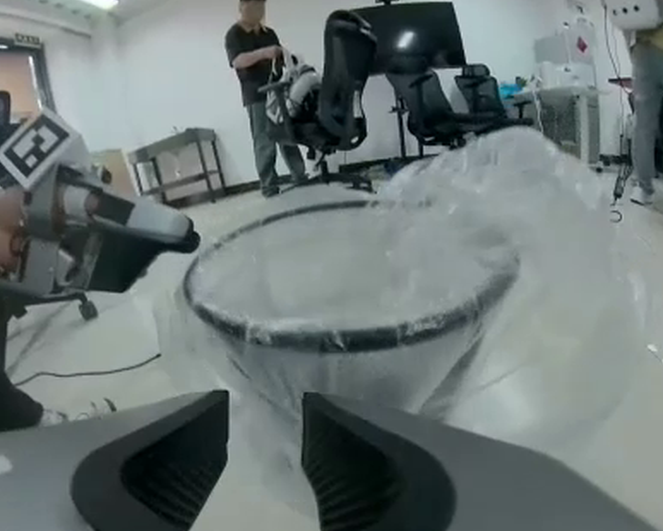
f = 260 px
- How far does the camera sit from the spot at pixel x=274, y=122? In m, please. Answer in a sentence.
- The estimated depth of the spot at pixel x=274, y=122 from the camera is 1.58 m.
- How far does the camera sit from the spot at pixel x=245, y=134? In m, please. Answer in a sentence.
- The estimated depth of the spot at pixel x=245, y=134 from the camera is 2.80 m.
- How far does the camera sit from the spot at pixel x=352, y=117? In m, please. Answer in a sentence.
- The estimated depth of the spot at pixel x=352, y=117 from the camera is 1.44 m.
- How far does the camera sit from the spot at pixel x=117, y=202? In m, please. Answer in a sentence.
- The estimated depth of the spot at pixel x=117, y=202 from the camera is 0.15 m.
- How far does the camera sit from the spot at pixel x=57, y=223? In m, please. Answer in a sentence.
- The estimated depth of the spot at pixel x=57, y=223 from the camera is 0.13 m.
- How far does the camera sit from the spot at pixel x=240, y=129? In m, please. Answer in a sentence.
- The estimated depth of the spot at pixel x=240, y=129 from the camera is 2.76 m.
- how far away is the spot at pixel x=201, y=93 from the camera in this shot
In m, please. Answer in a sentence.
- The scene depth at the spot at pixel x=201, y=93 is 2.50 m.
